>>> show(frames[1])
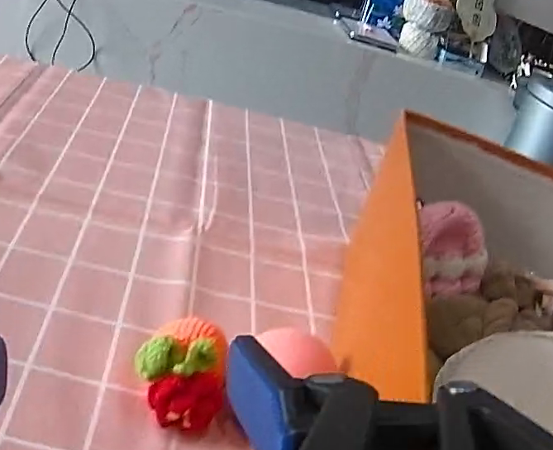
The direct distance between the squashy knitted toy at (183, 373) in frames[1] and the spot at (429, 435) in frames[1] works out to 18.9 centimetres.
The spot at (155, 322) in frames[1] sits 34.5 centimetres from the camera.
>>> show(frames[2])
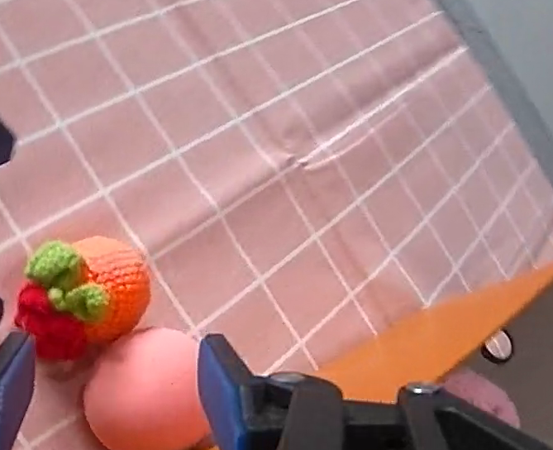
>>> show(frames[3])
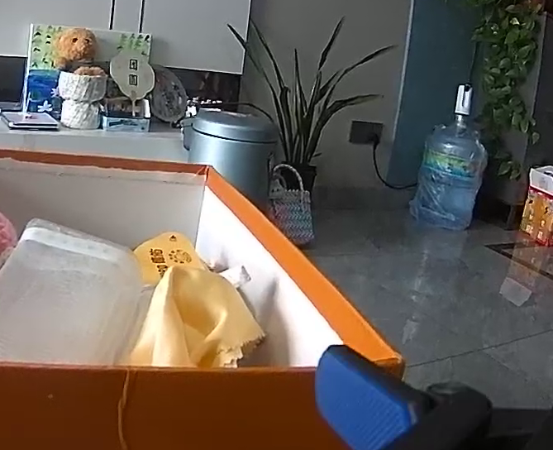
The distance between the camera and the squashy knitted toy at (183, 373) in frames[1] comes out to 27.0 centimetres.
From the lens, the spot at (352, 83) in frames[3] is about 236.9 centimetres away.
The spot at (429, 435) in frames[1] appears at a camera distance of 9.6 centimetres.
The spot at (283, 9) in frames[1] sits 169.0 centimetres from the camera.
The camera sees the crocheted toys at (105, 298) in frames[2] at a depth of 22.0 centimetres.
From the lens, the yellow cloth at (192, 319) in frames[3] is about 28.3 centimetres away.
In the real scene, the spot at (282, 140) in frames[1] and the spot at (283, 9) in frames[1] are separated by 119.5 centimetres, point to point.
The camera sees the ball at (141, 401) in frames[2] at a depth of 21.5 centimetres.
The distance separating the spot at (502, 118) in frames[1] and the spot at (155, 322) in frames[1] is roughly 158.9 centimetres.
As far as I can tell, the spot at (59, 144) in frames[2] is 27.6 centimetres from the camera.
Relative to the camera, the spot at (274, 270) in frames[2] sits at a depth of 32.1 centimetres.
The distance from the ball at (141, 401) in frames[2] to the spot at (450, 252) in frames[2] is 25.6 centimetres.
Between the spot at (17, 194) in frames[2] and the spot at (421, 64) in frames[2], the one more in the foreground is the spot at (17, 194) in frames[2].
